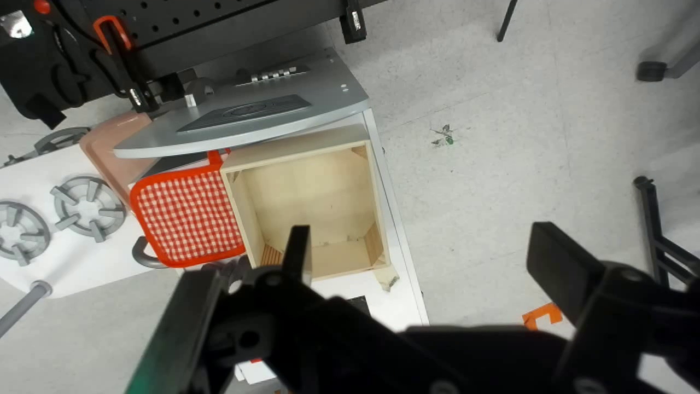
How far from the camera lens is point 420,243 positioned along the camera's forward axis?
1.417 metres

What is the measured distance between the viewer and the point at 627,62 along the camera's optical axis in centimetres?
119.3

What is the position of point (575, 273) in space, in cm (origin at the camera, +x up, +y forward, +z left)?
(-2.5, 13.0, -7.3)

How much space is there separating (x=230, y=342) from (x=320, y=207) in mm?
314

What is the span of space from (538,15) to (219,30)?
1001 millimetres

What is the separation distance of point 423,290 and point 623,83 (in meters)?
0.933

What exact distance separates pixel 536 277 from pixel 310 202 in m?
0.287

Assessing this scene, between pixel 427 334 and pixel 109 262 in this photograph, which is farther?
pixel 109 262

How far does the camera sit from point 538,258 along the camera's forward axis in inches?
6.09

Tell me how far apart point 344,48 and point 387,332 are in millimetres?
1125

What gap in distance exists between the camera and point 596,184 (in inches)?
53.49

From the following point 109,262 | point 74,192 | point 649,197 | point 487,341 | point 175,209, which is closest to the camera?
point 487,341

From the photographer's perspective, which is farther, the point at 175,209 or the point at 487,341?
the point at 175,209

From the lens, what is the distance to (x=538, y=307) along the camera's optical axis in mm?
1561

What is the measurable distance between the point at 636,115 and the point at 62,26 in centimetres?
147.2

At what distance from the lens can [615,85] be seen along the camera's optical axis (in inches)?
48.03

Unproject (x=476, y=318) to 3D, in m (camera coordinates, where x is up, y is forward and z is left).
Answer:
(-0.478, 1.574, -0.498)

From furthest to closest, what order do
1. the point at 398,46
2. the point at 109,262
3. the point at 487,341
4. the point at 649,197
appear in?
1. the point at 649,197
2. the point at 398,46
3. the point at 109,262
4. the point at 487,341

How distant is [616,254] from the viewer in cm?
149.1

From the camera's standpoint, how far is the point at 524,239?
1.431 meters

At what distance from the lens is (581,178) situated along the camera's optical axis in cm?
134.4

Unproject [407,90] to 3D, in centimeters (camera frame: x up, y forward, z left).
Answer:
(31.5, 118.7, -17.3)

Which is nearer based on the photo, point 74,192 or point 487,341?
point 487,341
